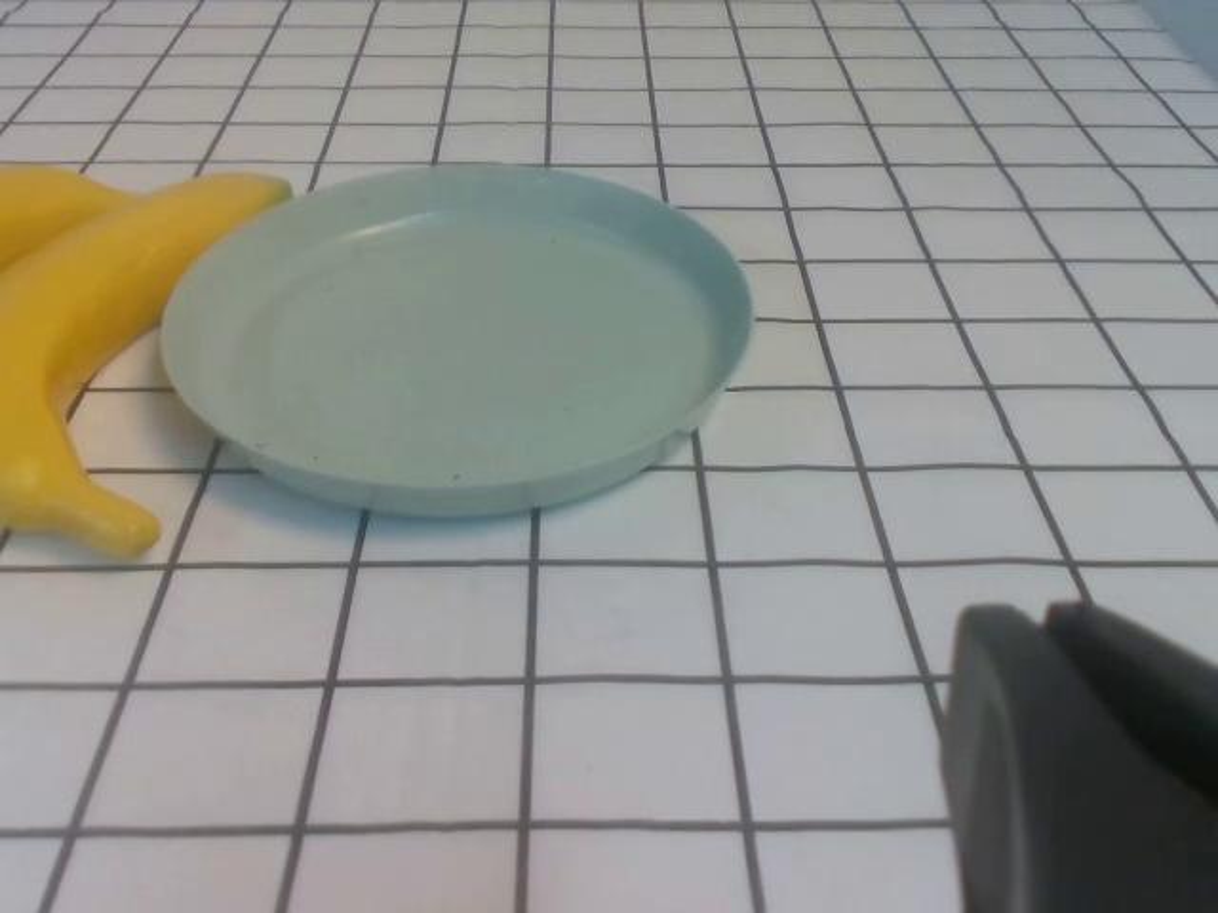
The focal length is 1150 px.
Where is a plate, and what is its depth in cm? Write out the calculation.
Location: (453, 341)
Endpoints: (162, 340), (746, 340)
Size in pixels = 746 - 162 = 584 px
True size ≈ 18.4 cm
Distance = focal length * true size / size in pixels = 1150 * 18.4 / 584 = 36.2 cm
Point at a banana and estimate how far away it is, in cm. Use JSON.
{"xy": [96, 286], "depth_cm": 36.6}
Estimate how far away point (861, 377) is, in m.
0.385
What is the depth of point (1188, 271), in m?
0.443
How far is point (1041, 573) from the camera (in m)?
0.315
